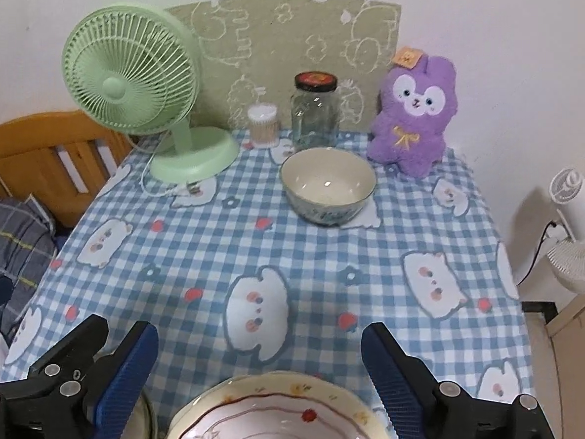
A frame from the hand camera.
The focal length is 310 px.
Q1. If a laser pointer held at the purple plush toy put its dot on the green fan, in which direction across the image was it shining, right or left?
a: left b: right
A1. a: left

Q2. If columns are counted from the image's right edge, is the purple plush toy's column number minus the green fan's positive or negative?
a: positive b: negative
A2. b: negative

